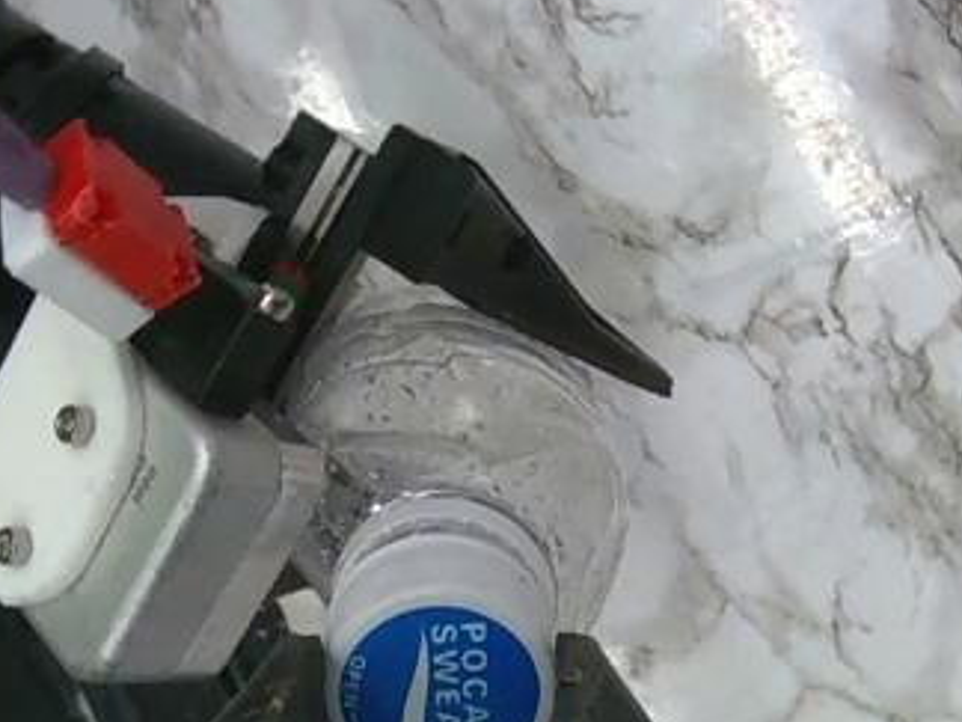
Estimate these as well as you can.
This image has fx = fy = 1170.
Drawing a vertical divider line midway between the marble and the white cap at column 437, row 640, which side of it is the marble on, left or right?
Right
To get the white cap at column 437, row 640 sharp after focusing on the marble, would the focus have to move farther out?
No
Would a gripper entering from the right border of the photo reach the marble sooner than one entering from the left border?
Yes
